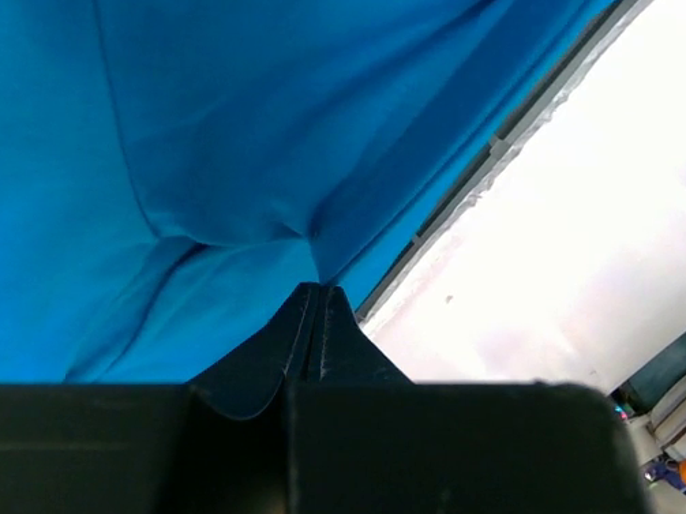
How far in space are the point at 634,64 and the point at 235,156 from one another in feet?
0.59

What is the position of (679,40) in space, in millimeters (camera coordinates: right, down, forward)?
(146, -94, 228)

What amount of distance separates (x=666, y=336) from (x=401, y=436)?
0.73 meters

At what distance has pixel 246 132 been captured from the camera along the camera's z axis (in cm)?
14.7

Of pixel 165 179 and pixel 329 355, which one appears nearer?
pixel 329 355

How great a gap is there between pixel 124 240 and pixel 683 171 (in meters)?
0.33

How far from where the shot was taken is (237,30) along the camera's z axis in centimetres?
12.7

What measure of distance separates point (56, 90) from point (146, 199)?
0.04 meters

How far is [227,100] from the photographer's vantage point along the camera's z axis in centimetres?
14.0

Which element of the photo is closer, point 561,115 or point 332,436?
point 332,436

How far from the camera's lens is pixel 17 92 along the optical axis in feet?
0.38

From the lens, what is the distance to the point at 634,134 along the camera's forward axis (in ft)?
0.88

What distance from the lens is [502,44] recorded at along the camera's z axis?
0.491 feet

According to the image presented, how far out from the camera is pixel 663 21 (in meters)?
0.21

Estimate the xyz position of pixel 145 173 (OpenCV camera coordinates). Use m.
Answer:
(-0.054, -0.023, 0.146)

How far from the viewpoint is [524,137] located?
0.745ft

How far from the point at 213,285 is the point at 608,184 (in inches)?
8.80

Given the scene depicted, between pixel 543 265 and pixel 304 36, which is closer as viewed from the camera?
pixel 304 36

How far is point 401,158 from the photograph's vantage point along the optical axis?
6.09 inches

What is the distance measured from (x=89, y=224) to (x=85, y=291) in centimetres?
2.7

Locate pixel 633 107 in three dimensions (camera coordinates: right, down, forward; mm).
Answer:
(137, -71, 249)

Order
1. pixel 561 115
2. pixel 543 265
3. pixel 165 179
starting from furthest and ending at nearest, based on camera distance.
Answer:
pixel 543 265 > pixel 561 115 > pixel 165 179

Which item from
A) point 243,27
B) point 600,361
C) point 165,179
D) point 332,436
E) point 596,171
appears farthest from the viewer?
point 600,361
